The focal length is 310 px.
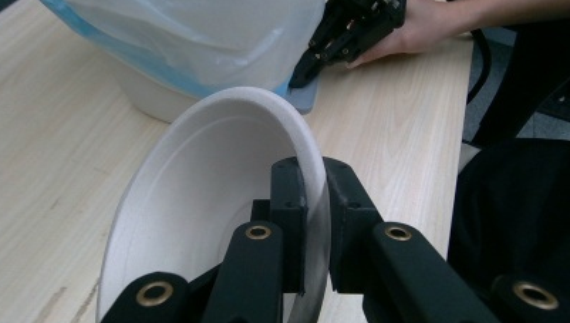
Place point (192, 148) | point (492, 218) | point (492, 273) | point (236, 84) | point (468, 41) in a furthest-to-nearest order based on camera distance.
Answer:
point (468, 41) → point (492, 218) → point (492, 273) → point (236, 84) → point (192, 148)

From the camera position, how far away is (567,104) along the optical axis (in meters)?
1.25

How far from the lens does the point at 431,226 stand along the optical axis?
0.28 metres

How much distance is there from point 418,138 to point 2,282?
1.317 feet

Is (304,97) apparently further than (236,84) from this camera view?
Yes

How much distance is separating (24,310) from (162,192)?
0.558 feet

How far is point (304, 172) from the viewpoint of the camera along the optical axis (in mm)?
96

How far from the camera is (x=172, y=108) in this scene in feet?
0.97

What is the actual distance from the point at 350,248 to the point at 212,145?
0.414 ft

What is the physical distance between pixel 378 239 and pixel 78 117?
359 millimetres

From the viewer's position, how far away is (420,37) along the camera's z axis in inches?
13.02

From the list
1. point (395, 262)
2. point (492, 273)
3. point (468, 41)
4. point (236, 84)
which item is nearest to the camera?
point (395, 262)

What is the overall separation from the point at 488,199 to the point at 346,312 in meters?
0.22

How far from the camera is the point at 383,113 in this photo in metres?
0.35

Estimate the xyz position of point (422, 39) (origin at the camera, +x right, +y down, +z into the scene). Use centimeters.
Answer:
(14.9, -13.2, 33.3)

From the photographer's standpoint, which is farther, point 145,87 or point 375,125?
point 375,125

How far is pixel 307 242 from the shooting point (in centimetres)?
8.6

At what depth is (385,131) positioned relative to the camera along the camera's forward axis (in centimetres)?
33.8

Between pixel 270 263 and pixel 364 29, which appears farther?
pixel 364 29

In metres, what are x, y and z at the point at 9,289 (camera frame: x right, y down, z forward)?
(-0.219, 0.101, 0.240)

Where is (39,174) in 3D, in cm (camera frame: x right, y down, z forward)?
(-23.6, 1.2, 29.1)

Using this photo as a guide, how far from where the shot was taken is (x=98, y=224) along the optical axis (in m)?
0.27

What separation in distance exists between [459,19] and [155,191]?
35.4 centimetres
